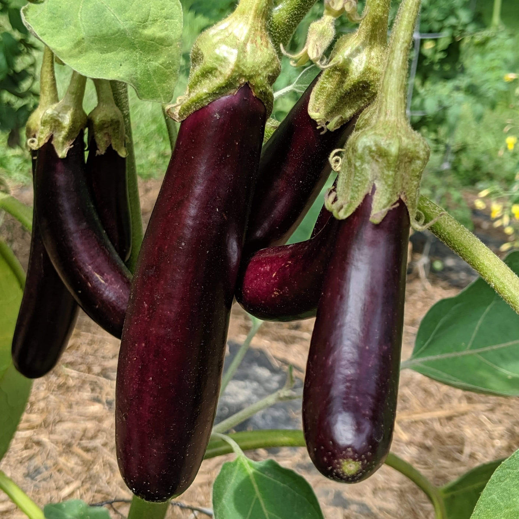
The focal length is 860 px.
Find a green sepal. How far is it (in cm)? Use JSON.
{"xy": [379, 167], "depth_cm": 34.7}
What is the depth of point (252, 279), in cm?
38.1
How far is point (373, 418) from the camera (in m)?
0.324
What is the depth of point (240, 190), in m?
0.373
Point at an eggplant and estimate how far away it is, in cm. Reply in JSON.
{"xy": [187, 299], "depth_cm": 36.2}
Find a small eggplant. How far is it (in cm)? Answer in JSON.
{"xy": [356, 346], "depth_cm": 32.3}
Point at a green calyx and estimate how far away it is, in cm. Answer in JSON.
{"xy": [44, 97], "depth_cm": 46.9}
